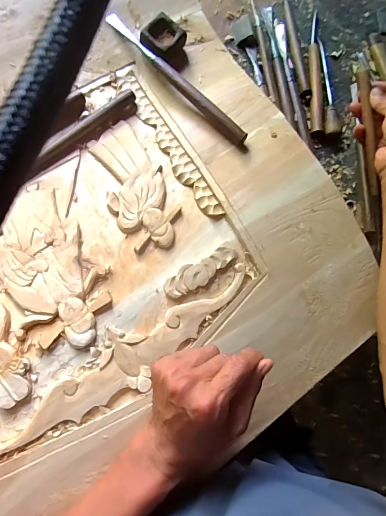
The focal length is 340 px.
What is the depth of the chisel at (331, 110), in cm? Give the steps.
Opposite edges: (318, 37), (326, 135)
Actual size ≈ 15.7 cm
Size in the image = √((326 − 318)² + (135 − 37)²) = 98 px
Depth = focal length × actual size ÷ size in the image = 340 × 15.7 ÷ 98 = 54.5 cm
